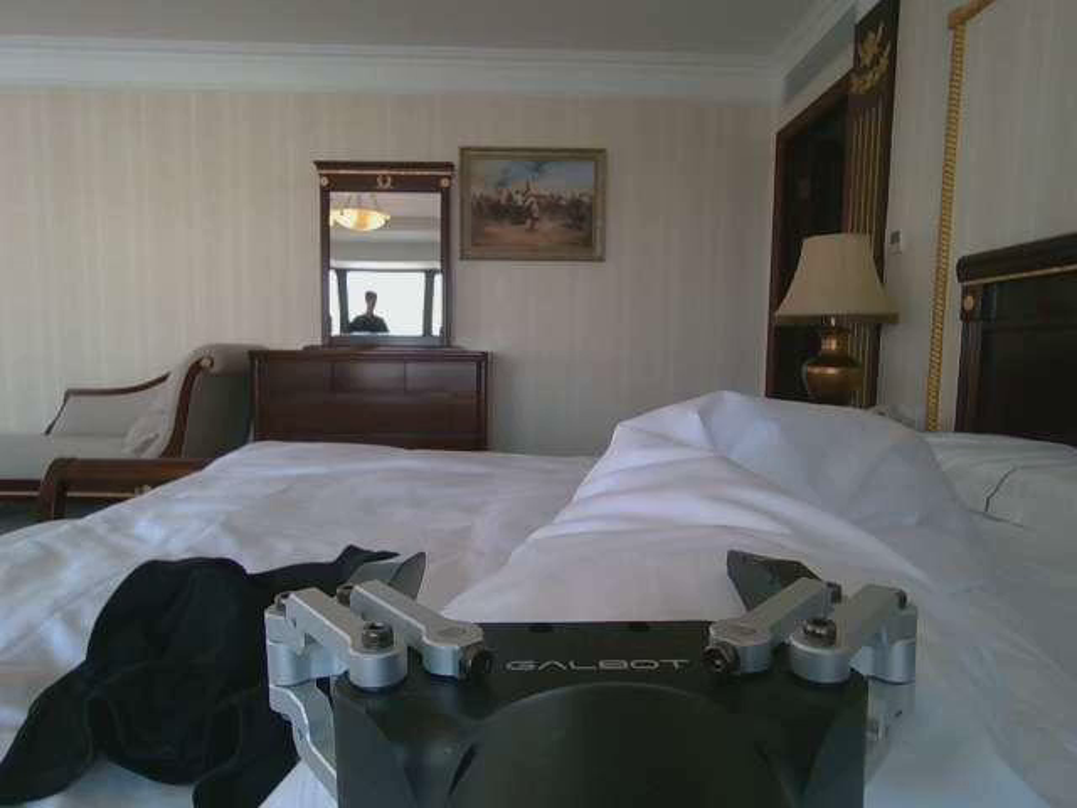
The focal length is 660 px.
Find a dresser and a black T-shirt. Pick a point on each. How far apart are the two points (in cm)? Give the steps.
Dresser: at (391, 396), depth ≈ 317.7 cm
Black T-shirt: at (372, 324), depth ≈ 358.6 cm
Difference across the image ≈ 44.7 cm
Depth difference = 358.6 - 317.7 = 40.9 cm
Total distance = sqrt(difference across the image^2 + depth difference^2) = sqrt(44.7^2 + 40.9^2) = 60.6 cm
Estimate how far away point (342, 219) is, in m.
3.517
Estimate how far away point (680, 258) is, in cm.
363.5
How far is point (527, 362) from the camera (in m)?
3.668
